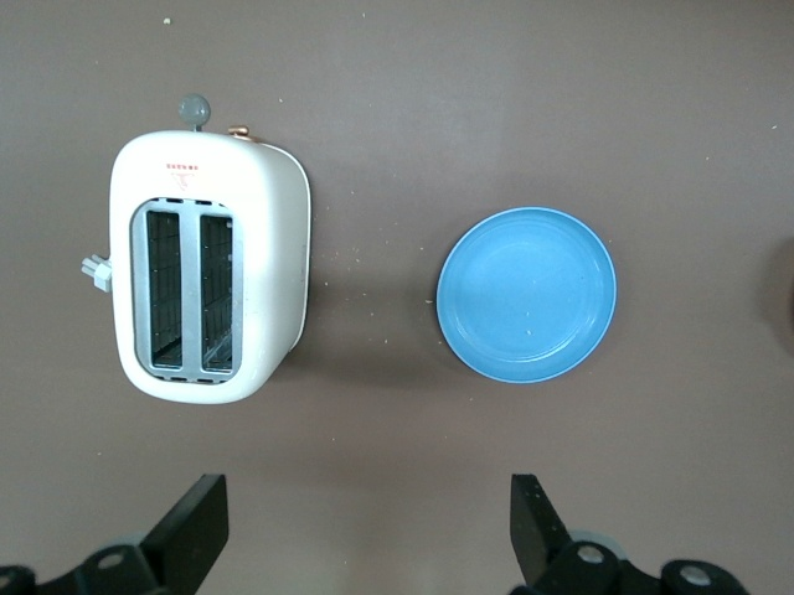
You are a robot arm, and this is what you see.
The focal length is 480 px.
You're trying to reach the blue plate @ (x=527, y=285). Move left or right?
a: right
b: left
a
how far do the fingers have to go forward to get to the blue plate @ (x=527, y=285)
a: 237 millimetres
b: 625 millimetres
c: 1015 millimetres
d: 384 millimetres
d
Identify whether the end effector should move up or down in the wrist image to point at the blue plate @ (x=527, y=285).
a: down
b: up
b
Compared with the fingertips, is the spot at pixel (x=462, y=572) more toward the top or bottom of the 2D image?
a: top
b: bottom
b
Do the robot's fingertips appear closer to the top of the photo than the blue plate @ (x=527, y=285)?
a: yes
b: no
b
